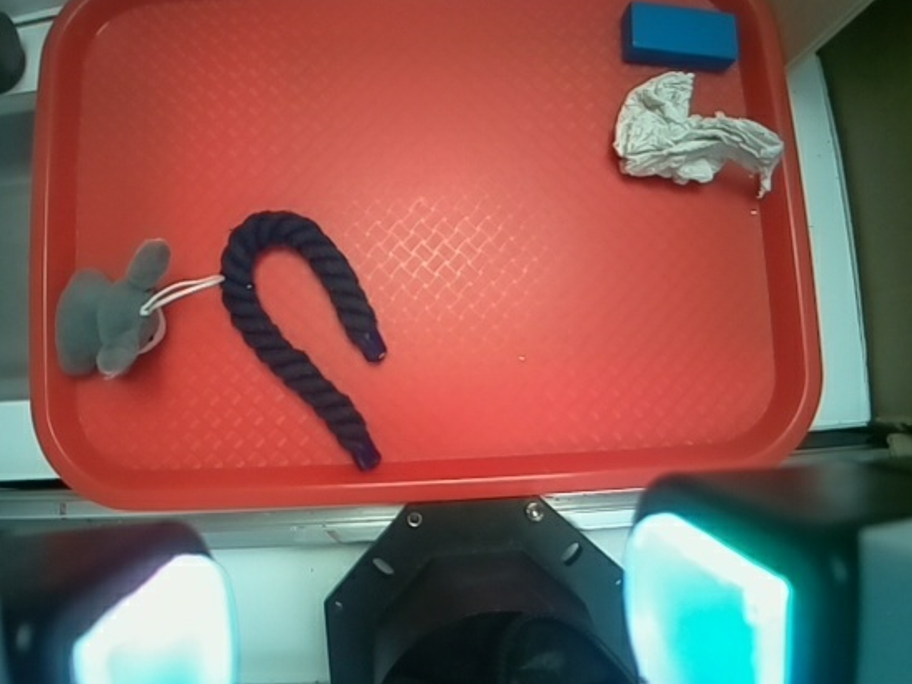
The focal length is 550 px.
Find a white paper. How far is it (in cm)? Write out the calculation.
Position in the image: (688, 136)
Edge pixels: (618, 117), (784, 144)
Span in pixels = √((784 − 618)² + (144 − 117)²) = 168 px
True span ≈ 8.4 cm
Depth = focal length × true span / span in pixels = 550 × 8.4 / 168 = 27.5 cm
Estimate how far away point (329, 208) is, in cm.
29.6
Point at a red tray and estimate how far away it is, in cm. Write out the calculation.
Position in the image: (427, 57)
Edge pixels: (32, 236), (804, 218)
Span in pixels = √((804 − 32)² + (236 − 218)²) = 772 px
True span ≈ 41.5 cm
Depth = focal length × true span / span in pixels = 550 × 41.5 / 772 = 29.6 cm
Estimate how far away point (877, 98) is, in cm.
27.6
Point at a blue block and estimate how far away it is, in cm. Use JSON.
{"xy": [681, 34], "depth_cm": 29.4}
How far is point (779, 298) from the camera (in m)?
0.29
